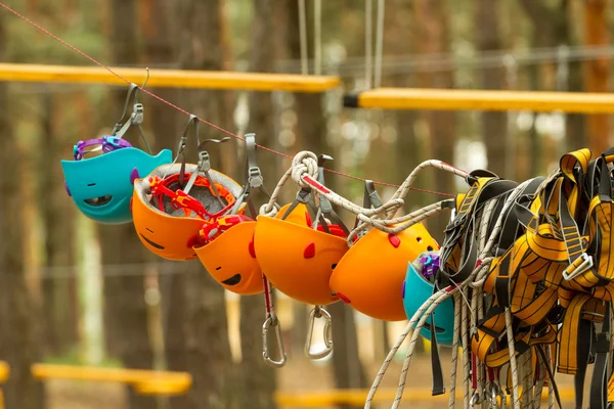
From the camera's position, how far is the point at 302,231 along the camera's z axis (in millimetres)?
5738

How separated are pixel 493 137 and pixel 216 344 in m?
6.57

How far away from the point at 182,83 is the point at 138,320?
10.6 m

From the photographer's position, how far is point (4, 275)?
50.0 feet

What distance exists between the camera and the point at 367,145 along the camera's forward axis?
42.6 meters

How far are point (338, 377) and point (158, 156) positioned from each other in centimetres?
1090

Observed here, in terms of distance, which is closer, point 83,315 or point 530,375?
point 530,375

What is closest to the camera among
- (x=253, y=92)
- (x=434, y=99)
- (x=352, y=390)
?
(x=434, y=99)

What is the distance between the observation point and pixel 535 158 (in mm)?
21437

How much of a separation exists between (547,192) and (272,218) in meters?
1.16

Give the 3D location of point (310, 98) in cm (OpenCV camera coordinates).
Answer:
(3, -82, 1599)

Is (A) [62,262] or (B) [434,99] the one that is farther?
(A) [62,262]

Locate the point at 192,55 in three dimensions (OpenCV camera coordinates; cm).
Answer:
(-69, -90, 1257)

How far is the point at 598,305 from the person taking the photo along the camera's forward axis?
480 centimetres

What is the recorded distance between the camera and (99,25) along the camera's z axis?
32.7m

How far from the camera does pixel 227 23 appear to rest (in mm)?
30484

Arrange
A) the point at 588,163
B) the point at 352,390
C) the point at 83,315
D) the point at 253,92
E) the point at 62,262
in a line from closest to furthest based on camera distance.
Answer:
the point at 588,163, the point at 253,92, the point at 352,390, the point at 62,262, the point at 83,315

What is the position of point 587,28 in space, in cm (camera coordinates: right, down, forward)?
(249, -157, 1837)

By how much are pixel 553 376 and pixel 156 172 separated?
1941mm

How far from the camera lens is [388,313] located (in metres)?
5.82

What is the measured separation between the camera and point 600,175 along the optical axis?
4.61 metres

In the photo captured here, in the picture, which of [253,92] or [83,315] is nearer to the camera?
[253,92]

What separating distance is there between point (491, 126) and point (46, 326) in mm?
14381
